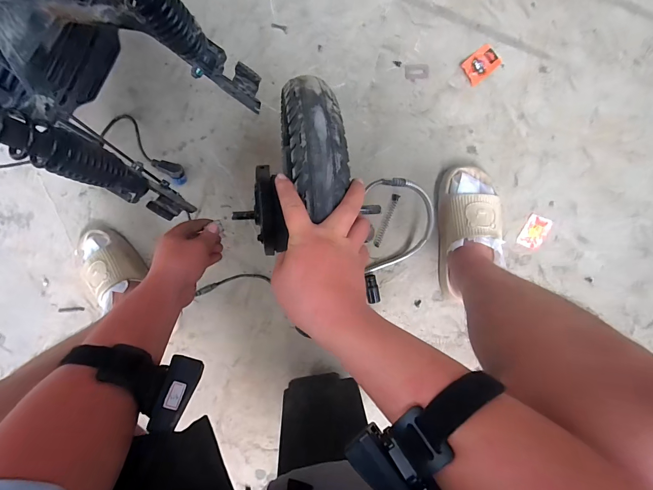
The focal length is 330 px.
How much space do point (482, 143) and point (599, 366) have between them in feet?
1.774

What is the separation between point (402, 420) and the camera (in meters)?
0.224

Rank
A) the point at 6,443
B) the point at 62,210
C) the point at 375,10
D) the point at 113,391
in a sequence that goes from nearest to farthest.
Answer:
the point at 6,443, the point at 113,391, the point at 375,10, the point at 62,210

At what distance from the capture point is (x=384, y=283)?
73.0 cm

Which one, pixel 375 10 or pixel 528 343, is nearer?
pixel 528 343

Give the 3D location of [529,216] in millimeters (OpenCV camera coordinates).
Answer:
(424, -60, 692)

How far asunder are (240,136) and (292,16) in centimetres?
26.1

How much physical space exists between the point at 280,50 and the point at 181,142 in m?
0.286

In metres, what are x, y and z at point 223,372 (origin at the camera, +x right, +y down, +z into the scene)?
(-0.246, 0.302, 0.788)

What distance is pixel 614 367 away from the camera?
24.2cm

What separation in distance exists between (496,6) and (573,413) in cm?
72.6

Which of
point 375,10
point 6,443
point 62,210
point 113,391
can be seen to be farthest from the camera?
point 62,210

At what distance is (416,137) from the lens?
27.00 inches

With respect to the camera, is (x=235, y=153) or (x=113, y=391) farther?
(x=235, y=153)

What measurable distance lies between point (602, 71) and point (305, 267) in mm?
760

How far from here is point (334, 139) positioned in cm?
35.1

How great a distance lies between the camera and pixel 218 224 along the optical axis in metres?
0.486

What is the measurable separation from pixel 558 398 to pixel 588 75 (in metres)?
0.693

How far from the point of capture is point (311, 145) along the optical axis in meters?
0.345

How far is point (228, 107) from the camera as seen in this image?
2.292 ft

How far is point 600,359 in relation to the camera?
253 mm

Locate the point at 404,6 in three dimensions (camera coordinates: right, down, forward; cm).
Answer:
(15.3, -46.6, 64.6)

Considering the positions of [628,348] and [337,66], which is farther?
[337,66]
